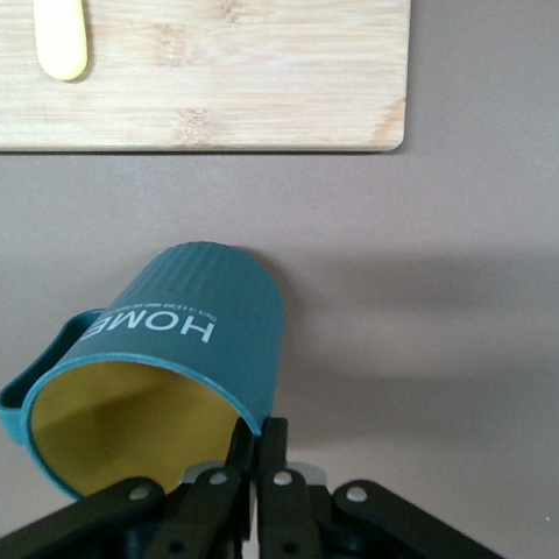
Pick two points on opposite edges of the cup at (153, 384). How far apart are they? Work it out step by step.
True span ≈ 12.5 cm
Edges: (41, 466), (279, 293)
Span in pixels = √((279 − 41)² + (466 − 293)²) = 294 px
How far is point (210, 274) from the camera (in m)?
0.194
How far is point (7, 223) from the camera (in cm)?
24.5
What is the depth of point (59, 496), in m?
0.272
